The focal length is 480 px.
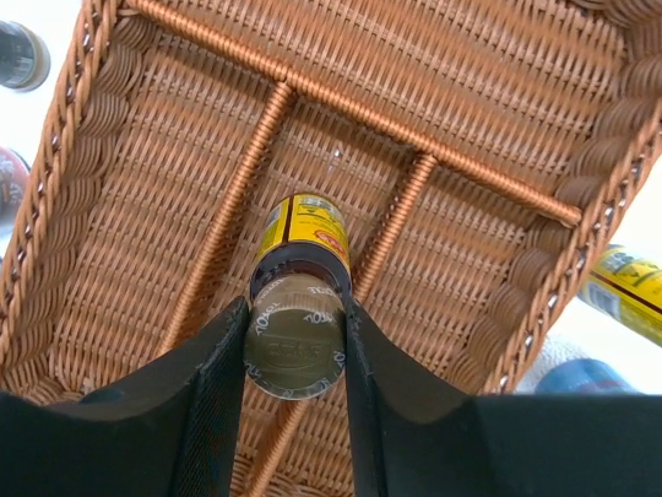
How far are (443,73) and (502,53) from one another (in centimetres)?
3.5

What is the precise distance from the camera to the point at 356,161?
30.4 cm

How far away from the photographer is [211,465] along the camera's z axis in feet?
0.288

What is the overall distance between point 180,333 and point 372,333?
0.644ft

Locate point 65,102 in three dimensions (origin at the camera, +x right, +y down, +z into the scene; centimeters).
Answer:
(-13.8, -7.6, 24.5)

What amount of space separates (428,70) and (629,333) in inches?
8.86

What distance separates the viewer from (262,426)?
0.344m

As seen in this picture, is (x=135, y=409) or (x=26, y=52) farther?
(x=26, y=52)

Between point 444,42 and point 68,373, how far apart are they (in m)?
0.336

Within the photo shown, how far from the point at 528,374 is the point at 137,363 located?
270mm

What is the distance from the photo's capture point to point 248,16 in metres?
0.284

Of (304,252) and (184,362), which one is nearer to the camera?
(184,362)

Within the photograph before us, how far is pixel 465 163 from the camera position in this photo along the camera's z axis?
248mm

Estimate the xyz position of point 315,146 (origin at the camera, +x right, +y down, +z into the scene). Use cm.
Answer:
(-1.0, -6.4, 30.1)

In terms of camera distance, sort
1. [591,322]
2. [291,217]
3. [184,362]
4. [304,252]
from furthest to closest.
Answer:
[591,322] → [291,217] → [304,252] → [184,362]

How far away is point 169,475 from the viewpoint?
6.2 centimetres

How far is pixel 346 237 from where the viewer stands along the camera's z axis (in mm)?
223

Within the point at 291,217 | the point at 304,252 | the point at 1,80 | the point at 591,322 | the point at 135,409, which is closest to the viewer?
the point at 135,409

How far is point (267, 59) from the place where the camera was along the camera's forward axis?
23.7cm

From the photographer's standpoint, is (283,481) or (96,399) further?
(283,481)

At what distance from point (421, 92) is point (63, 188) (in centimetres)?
21.6

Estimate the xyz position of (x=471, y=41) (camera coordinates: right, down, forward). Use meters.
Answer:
(0.082, -0.121, 0.283)

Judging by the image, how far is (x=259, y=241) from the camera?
31.6 centimetres
